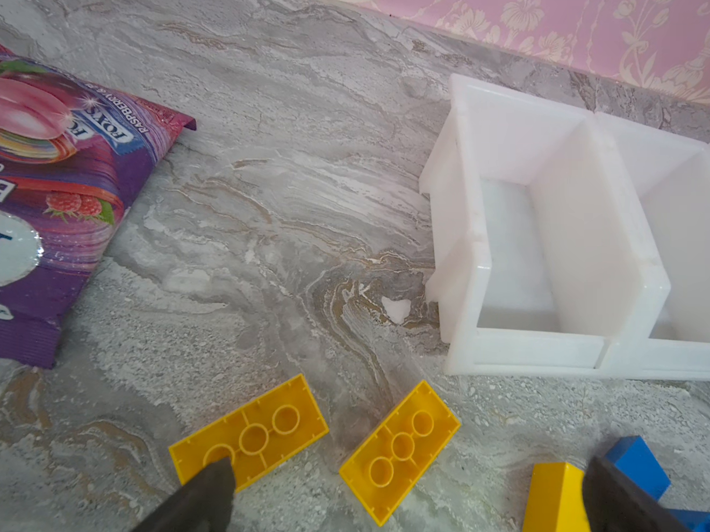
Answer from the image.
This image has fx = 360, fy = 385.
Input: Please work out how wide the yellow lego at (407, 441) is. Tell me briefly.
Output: 3.3 centimetres
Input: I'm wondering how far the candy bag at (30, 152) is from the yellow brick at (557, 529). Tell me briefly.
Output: 33.2 centimetres
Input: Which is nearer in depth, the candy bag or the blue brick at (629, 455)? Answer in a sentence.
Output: That's the candy bag.
